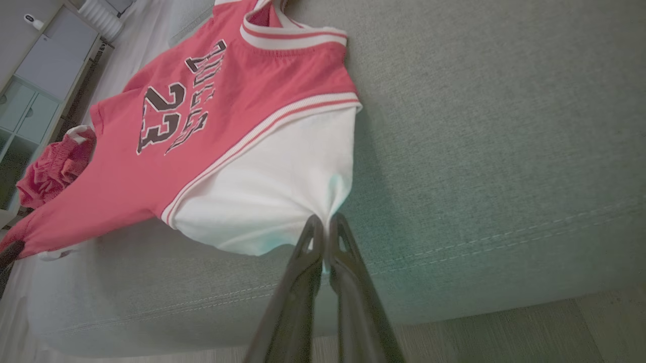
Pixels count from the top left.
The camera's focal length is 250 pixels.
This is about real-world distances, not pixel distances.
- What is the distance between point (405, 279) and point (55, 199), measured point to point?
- ~422 millimeters
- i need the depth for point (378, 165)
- ~172 millimeters
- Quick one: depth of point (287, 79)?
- ~195 millimeters
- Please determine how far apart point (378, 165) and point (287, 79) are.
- ~100 millimeters
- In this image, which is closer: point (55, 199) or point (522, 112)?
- point (522, 112)
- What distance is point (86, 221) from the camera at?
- ~246 millimeters
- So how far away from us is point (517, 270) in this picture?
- ~145 millimeters
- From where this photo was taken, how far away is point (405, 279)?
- ~161 millimeters
